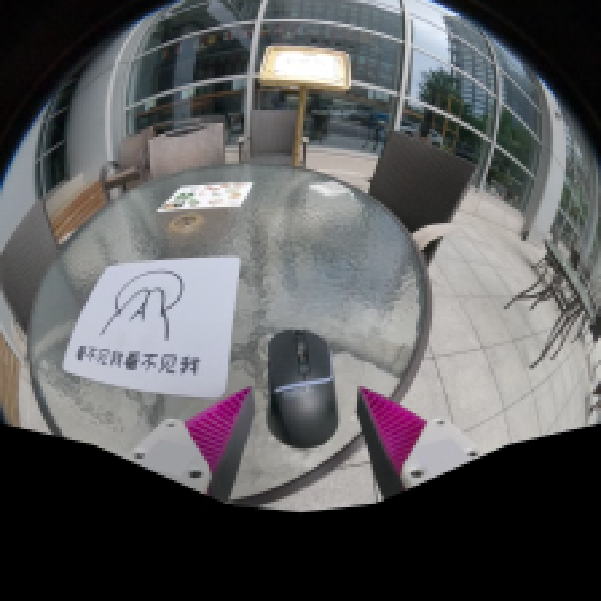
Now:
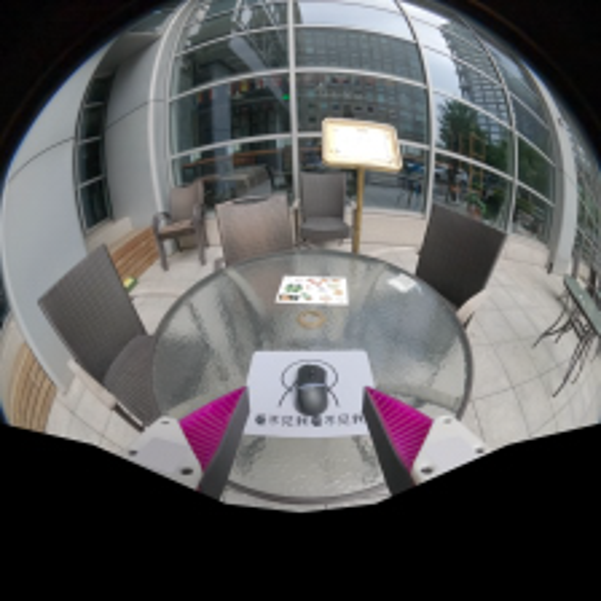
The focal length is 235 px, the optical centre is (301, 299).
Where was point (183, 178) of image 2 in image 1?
[136, 127]
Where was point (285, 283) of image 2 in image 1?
[179, 192]
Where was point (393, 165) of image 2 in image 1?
[341, 83]
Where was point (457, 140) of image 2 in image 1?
[431, 93]
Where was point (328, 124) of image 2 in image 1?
[272, 51]
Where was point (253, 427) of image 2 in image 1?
[73, 364]
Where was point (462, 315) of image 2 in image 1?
[418, 239]
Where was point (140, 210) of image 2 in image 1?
[93, 164]
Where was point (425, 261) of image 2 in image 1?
[377, 187]
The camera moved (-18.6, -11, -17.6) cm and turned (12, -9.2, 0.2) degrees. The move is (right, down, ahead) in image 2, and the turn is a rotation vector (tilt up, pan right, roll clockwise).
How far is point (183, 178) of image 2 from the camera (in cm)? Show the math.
Match in image 1: (136, 127)
Lens distortion: too large to triangulate
Depth by eye ≈ 288.8 cm
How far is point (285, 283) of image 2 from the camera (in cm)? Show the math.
Match in image 1: (179, 192)
Lens distortion: too large to triangulate
Depth by eye ≈ 79.3 cm
